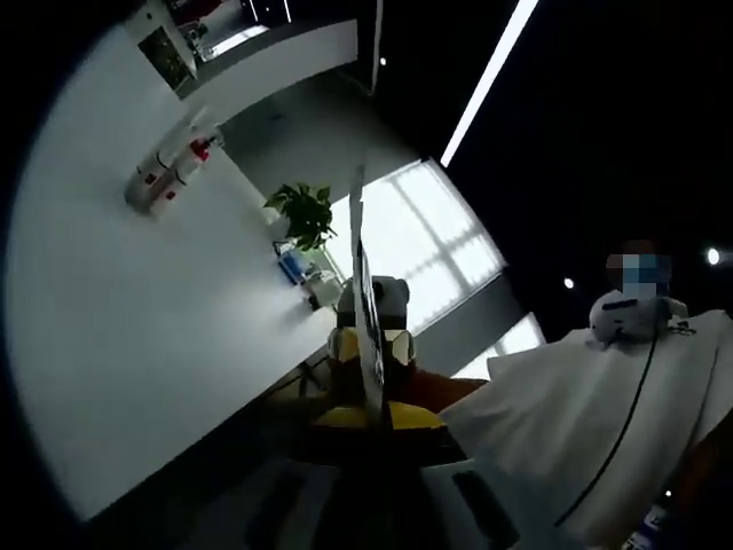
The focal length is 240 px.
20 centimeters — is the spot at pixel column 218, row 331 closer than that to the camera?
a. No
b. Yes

a

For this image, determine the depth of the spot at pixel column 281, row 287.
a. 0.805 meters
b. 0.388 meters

a

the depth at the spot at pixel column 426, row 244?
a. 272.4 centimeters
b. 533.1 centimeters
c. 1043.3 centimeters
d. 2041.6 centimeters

a

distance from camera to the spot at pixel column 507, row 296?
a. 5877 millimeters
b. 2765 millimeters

b

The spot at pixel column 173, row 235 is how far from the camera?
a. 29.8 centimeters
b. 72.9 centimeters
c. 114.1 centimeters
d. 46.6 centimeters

a

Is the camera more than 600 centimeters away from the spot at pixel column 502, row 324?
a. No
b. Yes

a

